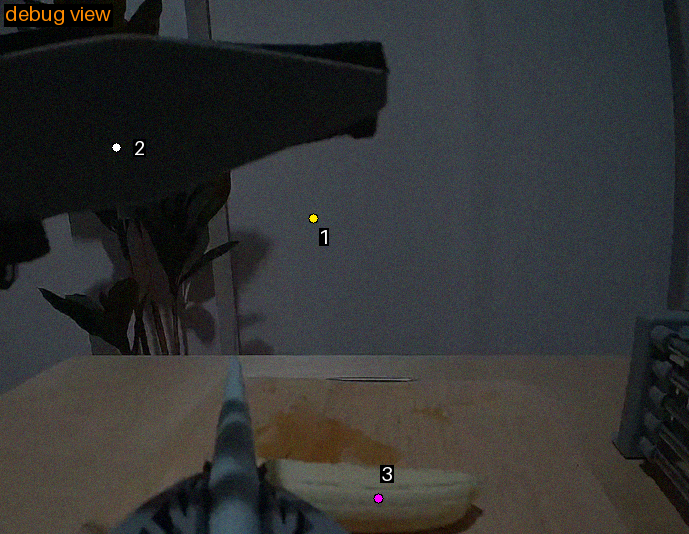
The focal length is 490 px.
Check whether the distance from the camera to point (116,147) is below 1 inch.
No.
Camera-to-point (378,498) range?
7.8 inches.
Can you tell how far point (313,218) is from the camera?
64.2 inches.
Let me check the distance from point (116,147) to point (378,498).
7.0 inches.
